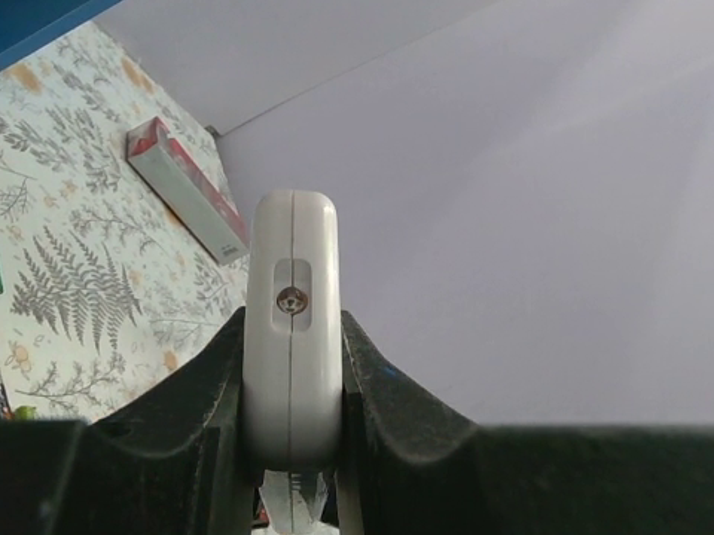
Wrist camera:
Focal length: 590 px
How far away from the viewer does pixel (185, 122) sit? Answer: It's about 83.5 cm away.
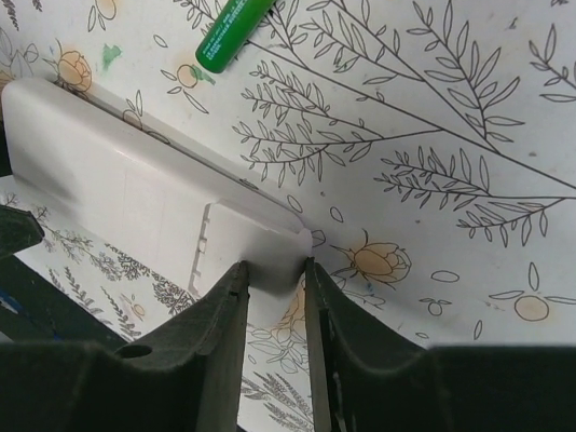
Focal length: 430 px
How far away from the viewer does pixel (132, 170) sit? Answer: It's about 15.1 cm away.
